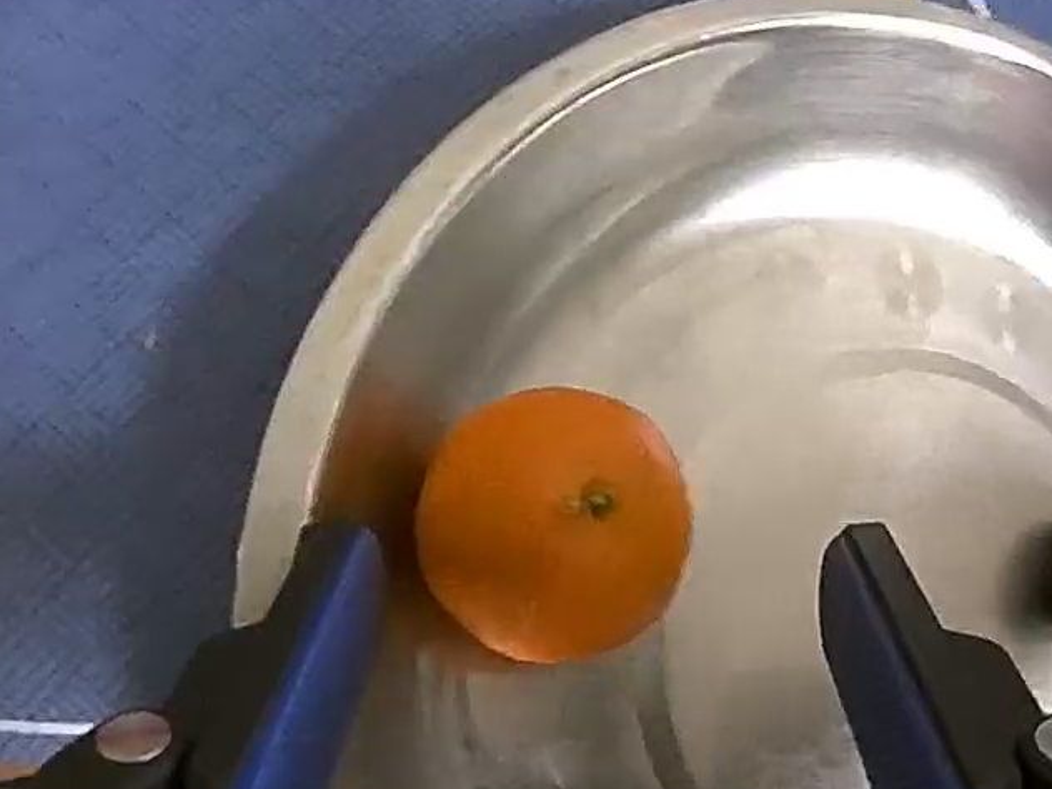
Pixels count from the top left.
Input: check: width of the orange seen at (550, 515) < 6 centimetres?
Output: yes
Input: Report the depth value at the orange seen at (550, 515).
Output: The depth is 12.9 centimetres.
